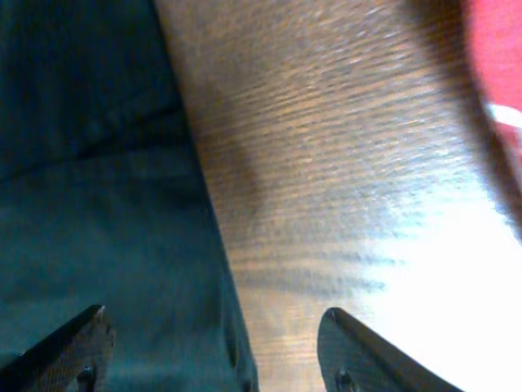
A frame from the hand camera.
### How much do the fingers need to go left or right to get in line with the black garment located at [41, 218]?
[1] right: 8.1 cm
[2] left: 8.1 cm
2

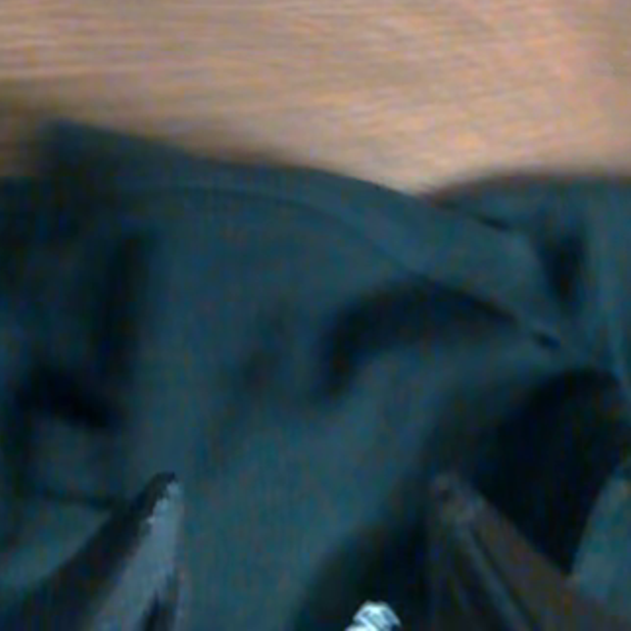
### How much do the fingers need to go left or right to get in line with the black garment located at [294, 336]?
Left: 0.5 cm

